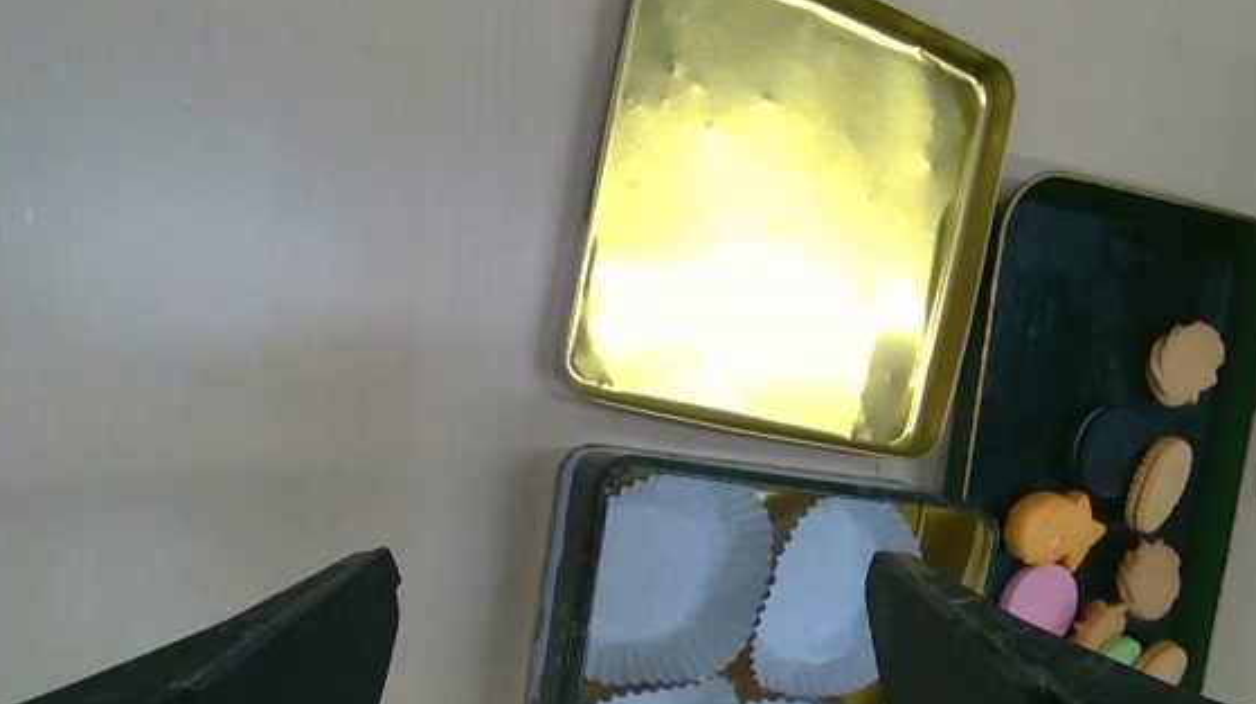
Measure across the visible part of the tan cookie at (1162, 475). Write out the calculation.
True size: about 4.9 cm
Endpoints: (1136, 529), (1181, 439)
Size in pixels = sqrt((1181 - 1136)^2 + (529 - 439)^2) = 101 px
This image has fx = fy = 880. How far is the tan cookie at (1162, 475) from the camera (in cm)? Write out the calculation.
Depth = focal length * true size / size in pixels = 880 * 4.9 / 101 = 42.7 cm
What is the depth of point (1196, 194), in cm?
43.5
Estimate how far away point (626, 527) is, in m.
0.337
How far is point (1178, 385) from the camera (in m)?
0.429
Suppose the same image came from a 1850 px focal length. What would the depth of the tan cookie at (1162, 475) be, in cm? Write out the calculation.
Depth = focal length * true size / size in pixels = 1850 * 4.9 / 101 = 89.8 cm
